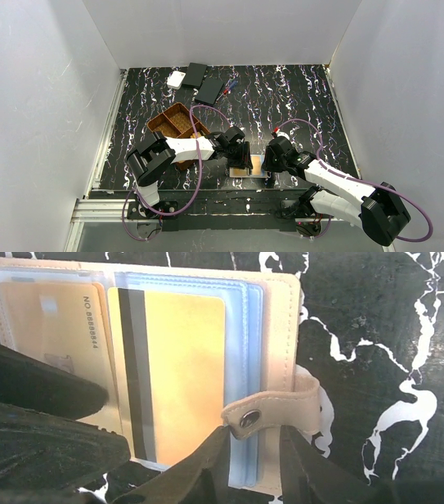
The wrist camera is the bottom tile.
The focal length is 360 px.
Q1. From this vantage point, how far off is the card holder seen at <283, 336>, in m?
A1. 0.144 m

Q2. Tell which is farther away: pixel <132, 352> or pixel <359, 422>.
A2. pixel <132, 352>

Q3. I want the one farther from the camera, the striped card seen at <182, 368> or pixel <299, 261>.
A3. the striped card seen at <182, 368>

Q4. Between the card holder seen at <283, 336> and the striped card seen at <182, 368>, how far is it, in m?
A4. 0.048 m

